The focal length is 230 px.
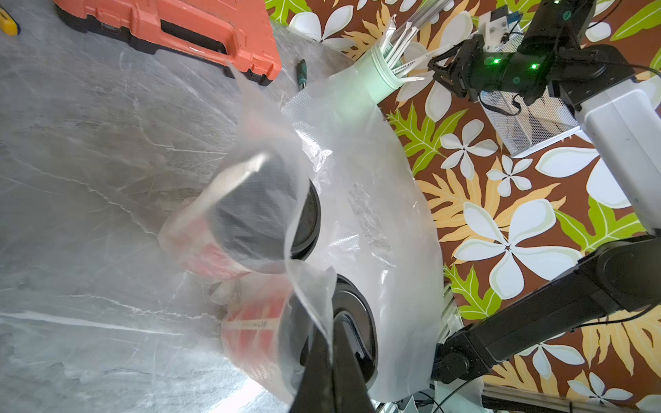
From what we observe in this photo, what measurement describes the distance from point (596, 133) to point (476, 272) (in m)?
0.472

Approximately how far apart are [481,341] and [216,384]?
1.326 ft

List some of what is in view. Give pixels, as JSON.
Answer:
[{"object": "plastic bag", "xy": [307, 286]}]

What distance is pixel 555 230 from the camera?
548mm

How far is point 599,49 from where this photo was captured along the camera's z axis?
29.3 centimetres

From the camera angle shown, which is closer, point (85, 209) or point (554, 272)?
point (85, 209)

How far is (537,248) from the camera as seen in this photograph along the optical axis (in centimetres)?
57.4

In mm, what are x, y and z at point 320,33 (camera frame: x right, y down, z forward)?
(-22, -438, 634)

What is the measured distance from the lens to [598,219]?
499mm

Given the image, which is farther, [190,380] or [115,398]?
[190,380]

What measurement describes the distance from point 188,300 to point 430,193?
69.3 centimetres

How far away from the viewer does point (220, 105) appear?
1.200 ft

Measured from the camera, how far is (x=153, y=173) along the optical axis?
0.278 m

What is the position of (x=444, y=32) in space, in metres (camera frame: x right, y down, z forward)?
(0.332, -0.461, 0.664)

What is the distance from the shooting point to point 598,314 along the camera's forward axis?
28.6cm

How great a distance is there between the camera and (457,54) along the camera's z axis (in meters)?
0.423

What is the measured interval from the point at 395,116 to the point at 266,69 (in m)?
0.519

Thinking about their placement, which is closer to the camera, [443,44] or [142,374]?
[142,374]
